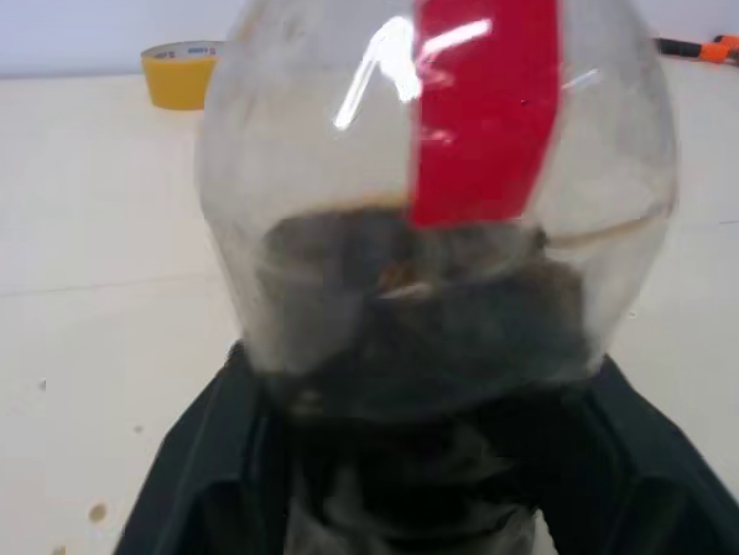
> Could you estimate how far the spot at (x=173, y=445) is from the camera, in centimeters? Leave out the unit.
6.6
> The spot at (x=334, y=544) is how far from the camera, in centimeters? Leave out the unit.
7.7
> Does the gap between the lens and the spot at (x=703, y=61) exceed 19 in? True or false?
true
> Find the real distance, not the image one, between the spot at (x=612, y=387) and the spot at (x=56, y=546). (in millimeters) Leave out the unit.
131
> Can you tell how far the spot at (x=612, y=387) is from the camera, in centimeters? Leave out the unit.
7.9
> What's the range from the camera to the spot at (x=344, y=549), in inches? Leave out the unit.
3.0
